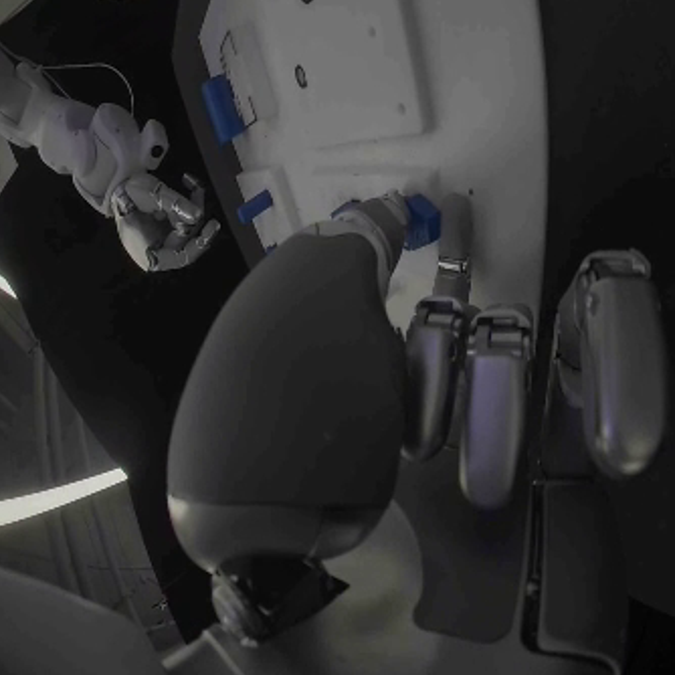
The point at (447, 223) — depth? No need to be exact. 11 cm
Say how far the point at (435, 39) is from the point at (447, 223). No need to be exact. 7 cm
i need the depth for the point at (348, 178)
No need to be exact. 16 cm
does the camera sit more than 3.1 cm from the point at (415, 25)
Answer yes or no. yes
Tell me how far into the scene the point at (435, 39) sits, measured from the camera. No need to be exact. 7 cm
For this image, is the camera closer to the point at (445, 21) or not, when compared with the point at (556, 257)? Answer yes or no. yes
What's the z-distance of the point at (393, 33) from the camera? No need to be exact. 8 cm
